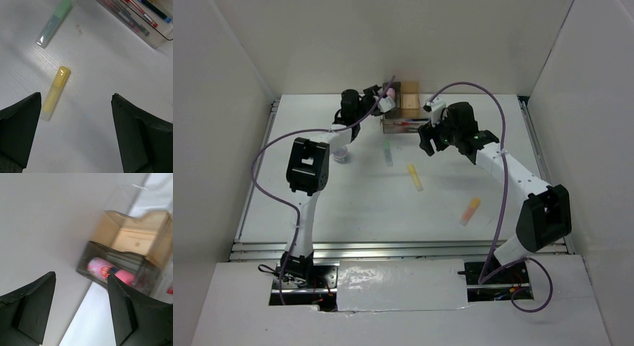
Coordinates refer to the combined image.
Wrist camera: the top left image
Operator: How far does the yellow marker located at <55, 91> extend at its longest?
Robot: Around 119 millimeters
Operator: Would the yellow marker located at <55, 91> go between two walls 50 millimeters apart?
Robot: Yes
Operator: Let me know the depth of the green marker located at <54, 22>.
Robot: Around 335 millimeters
